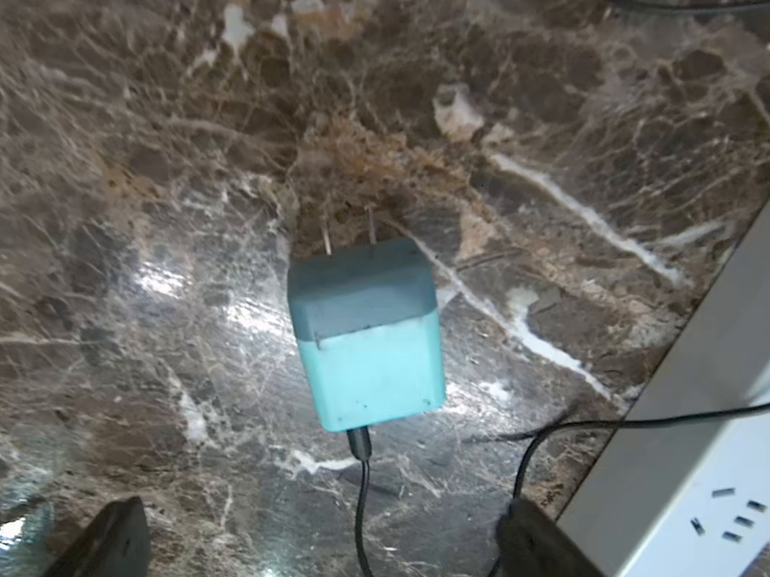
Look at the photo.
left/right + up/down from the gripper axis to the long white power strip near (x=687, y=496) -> Right: 11.5 centimetres and down: 4.3 centimetres
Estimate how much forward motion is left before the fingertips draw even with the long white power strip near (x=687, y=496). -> 4.0 centimetres
